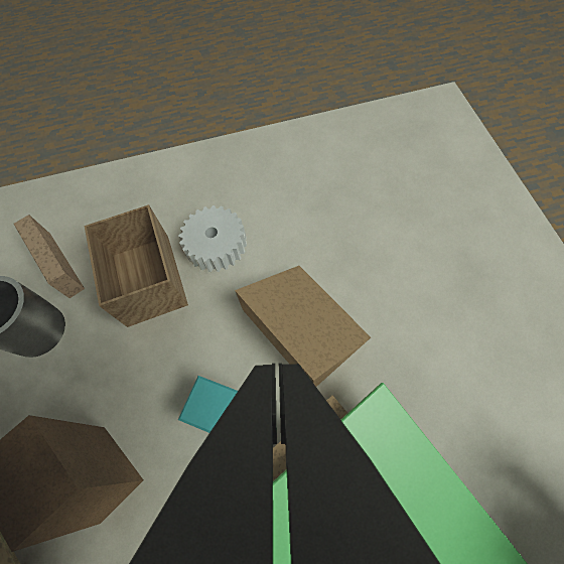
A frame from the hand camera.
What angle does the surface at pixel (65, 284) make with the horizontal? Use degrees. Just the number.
90
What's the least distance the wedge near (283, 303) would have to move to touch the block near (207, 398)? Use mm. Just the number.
39
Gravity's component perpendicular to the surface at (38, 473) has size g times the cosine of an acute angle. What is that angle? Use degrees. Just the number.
0
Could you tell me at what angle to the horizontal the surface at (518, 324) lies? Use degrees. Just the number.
0
